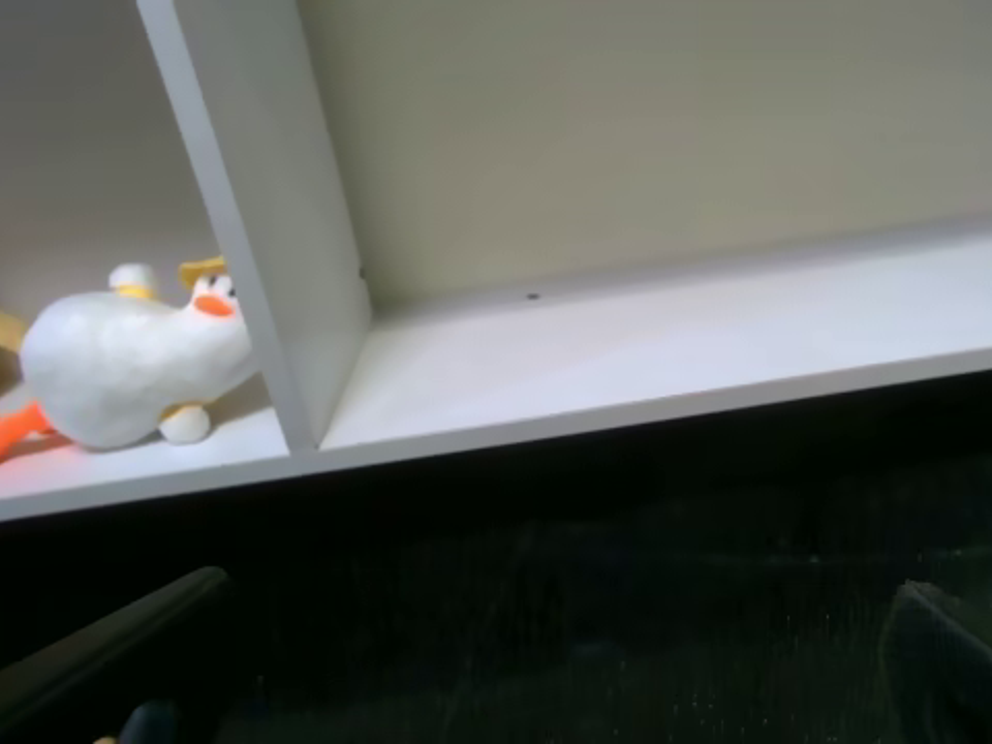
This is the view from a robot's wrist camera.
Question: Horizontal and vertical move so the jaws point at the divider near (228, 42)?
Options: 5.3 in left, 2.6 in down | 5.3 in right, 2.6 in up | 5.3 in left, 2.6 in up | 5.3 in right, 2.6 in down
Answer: 5.3 in left, 2.6 in up

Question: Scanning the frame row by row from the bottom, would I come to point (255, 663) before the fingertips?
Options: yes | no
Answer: yes

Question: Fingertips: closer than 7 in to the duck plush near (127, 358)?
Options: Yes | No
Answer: No

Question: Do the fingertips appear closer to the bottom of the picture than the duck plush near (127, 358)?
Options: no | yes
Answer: yes

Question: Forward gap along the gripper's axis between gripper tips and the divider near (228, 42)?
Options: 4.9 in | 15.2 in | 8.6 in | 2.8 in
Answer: 8.6 in

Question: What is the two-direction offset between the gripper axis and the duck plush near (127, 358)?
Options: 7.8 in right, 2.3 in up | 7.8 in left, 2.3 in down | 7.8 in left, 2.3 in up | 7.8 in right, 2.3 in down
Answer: 7.8 in left, 2.3 in down

